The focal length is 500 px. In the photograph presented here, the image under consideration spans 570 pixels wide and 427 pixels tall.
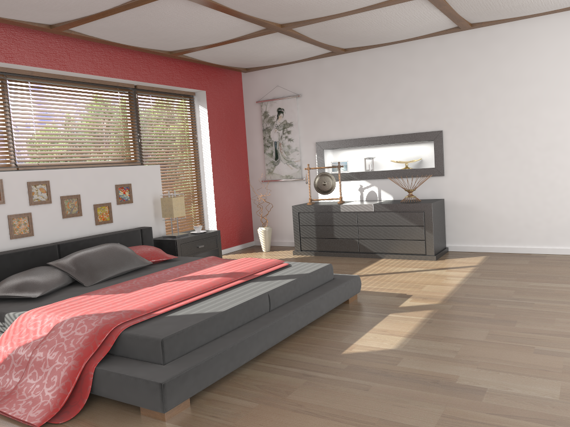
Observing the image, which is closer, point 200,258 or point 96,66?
point 200,258

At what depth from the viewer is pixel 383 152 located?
20.7 ft

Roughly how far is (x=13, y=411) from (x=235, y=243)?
454 cm

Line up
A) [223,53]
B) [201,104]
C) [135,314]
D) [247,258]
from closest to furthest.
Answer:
[135,314] < [247,258] < [223,53] < [201,104]

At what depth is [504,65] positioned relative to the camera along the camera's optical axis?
5.26m

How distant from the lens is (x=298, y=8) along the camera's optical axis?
4009 millimetres

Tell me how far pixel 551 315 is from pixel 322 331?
1.50 meters

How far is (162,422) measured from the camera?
2225 millimetres

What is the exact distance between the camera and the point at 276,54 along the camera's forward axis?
5561 millimetres

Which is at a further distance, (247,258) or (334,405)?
(247,258)

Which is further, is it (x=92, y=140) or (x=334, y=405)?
(x=92, y=140)

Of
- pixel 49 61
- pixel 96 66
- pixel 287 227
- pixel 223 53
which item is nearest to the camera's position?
pixel 49 61

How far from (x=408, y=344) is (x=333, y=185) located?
333 centimetres

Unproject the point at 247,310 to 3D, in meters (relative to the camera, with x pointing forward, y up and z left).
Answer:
(2.98, -0.57, 0.22)

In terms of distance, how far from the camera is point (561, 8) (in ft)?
15.4

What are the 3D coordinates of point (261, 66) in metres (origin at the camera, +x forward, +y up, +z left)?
(6.41, 1.87, 0.29)

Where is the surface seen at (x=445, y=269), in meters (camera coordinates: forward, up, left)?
(4.84, -0.54, -1.54)

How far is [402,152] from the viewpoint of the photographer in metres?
6.19

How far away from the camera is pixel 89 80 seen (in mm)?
5054

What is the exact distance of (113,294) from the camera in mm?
3264

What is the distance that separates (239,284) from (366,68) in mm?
3656

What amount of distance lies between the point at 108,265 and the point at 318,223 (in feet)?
8.95

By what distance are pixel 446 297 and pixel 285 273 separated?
1276 mm
